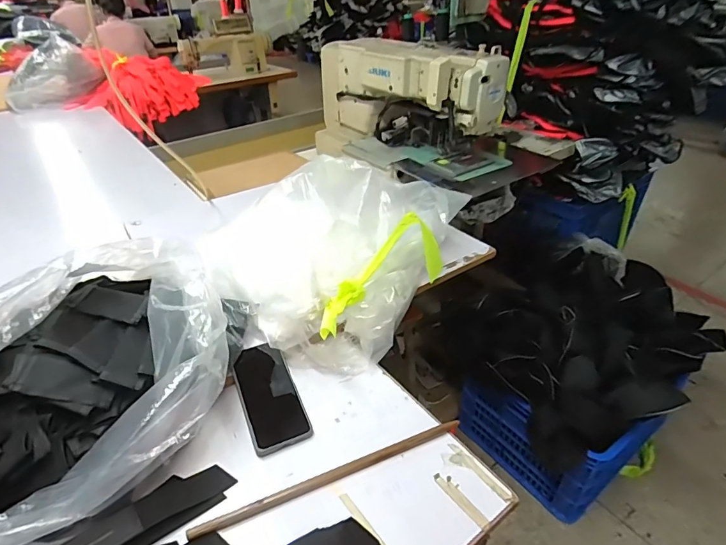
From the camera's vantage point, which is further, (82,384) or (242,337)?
(242,337)

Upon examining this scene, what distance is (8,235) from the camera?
3.688 feet

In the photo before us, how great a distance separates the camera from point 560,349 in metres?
1.212

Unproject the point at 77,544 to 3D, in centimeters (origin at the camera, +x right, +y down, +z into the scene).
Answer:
(-29.9, 28.4, 44.4)

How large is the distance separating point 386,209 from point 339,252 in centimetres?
12.5

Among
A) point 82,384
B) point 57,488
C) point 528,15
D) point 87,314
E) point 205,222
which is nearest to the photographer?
point 57,488

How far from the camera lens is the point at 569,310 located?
1.214 metres

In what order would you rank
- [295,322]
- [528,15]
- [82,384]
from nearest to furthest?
1. [82,384]
2. [295,322]
3. [528,15]

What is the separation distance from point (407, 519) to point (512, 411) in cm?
78.7

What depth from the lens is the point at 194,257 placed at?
601mm

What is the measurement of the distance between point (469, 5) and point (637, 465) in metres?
1.580

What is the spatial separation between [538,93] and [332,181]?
1330 millimetres

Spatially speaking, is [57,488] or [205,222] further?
[205,222]

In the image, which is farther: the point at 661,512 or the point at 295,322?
the point at 661,512

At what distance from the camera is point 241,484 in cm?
52.6

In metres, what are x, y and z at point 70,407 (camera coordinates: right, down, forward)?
(-0.337, 0.155, 0.483)

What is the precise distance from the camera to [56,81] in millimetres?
1956

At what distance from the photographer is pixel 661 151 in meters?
1.561

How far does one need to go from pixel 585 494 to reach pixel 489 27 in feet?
5.193

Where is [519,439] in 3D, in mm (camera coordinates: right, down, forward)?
(428, 459, 1239)

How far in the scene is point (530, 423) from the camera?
1.140 meters

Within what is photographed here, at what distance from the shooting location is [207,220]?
40.42 inches

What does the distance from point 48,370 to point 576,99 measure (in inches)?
67.29
